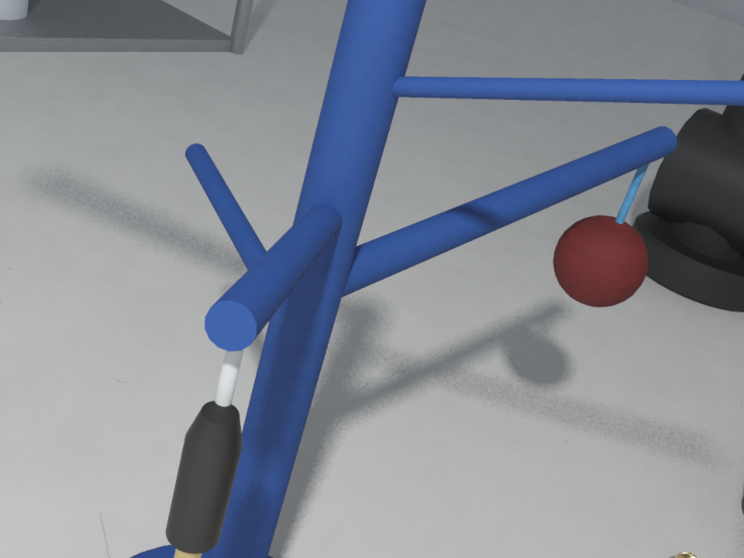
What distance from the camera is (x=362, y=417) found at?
49.2 centimetres

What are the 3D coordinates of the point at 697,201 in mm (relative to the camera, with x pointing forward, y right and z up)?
(762, 284, 67)

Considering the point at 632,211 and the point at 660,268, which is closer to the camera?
the point at 660,268

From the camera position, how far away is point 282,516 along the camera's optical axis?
0.407 meters

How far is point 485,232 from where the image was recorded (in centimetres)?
28.7

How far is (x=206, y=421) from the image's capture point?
0.164 metres

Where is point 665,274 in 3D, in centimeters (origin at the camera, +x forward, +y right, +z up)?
(77.5, 26.1, 0.4)

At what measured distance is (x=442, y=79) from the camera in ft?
0.690

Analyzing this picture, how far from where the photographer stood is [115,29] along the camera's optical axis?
0.985m

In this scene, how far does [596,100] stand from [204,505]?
12.1 centimetres

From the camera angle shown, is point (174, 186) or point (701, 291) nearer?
point (174, 186)

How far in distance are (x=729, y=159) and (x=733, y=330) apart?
14.6 cm

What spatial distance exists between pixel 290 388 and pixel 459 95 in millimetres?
99

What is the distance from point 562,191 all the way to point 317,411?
22.8 cm

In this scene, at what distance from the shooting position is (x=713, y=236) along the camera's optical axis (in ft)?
2.531

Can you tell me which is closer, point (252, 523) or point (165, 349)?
point (252, 523)

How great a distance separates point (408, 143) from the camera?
95.1 cm
